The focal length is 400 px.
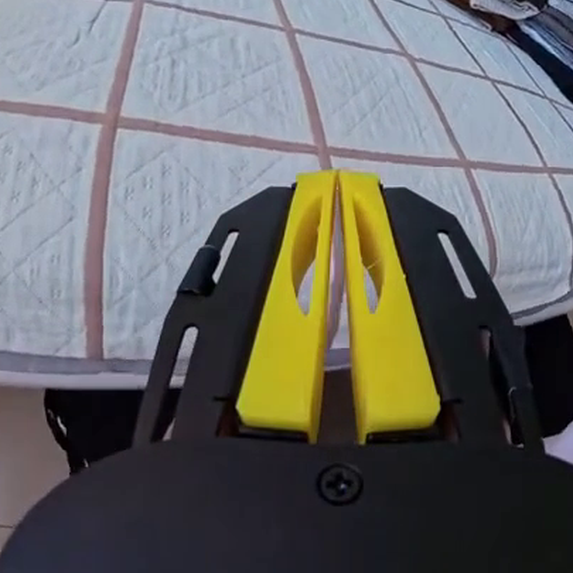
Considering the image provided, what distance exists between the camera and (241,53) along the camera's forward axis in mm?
339

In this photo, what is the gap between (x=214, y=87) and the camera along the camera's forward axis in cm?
31.0

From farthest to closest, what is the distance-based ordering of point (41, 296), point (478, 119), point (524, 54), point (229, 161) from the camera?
point (524, 54) > point (478, 119) > point (229, 161) > point (41, 296)

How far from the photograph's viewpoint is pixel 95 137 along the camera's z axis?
0.843 feet

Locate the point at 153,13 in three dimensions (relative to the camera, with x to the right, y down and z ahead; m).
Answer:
(-0.145, -0.268, 0.328)

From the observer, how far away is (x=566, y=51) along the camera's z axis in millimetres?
579

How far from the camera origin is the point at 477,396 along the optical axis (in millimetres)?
67

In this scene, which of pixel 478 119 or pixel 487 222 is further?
pixel 478 119

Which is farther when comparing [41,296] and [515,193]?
[515,193]

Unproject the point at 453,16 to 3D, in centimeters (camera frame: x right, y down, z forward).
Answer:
(32.2, -50.3, 59.2)

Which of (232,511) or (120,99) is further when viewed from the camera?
(120,99)

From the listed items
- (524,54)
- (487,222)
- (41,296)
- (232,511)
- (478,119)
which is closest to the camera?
(232,511)

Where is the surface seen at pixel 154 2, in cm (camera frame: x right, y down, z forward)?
(-15.0, -29.2, 33.7)

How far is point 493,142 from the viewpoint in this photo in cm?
42.2

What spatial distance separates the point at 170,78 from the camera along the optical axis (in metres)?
0.30

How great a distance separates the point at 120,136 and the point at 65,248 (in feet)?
0.30

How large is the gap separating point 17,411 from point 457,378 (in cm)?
78.4

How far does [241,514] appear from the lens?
0.05 meters

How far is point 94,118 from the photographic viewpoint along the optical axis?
0.26 m

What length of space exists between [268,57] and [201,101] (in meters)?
0.10

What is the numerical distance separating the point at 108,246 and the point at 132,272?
0.91 inches

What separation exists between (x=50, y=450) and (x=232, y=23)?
727mm

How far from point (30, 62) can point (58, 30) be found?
0.179 ft
